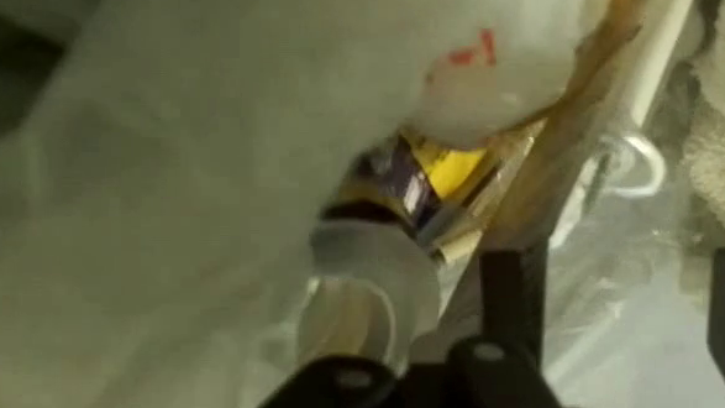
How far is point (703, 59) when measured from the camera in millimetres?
192

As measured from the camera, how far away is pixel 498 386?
4.49 inches

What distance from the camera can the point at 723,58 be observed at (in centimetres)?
18.8

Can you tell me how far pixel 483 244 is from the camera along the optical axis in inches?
6.55

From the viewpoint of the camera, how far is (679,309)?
26.6 cm

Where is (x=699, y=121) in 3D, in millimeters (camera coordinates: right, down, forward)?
(81, -20, 210)

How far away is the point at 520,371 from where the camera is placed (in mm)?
118

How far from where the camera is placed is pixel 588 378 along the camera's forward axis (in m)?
0.27

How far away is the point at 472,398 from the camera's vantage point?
0.11 meters

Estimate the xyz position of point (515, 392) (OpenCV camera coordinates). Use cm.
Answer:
(1.9, 2.3, 11.1)

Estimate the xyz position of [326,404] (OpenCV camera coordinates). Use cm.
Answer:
(-0.4, 2.5, 11.3)

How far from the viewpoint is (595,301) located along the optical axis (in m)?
0.27
